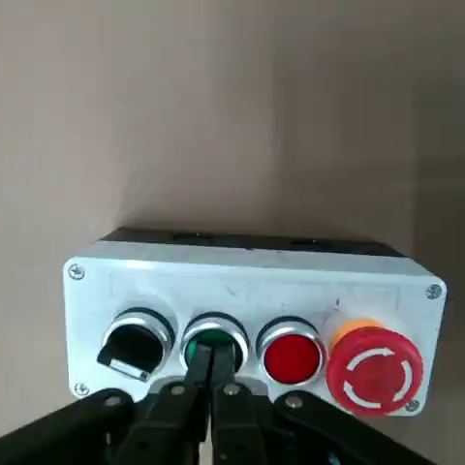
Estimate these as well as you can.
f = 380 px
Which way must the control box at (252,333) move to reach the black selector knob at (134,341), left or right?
Left.
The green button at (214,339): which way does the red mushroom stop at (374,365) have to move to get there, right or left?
Left.
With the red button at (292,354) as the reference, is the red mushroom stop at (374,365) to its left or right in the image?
Right.
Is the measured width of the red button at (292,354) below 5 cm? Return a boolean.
True
